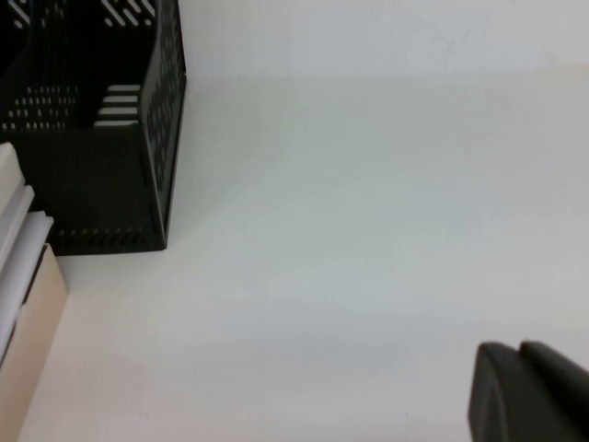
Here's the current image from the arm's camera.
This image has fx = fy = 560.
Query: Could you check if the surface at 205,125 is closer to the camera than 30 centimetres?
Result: no
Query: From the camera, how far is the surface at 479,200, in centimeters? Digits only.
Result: 42.3
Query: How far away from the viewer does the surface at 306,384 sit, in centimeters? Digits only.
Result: 29.6
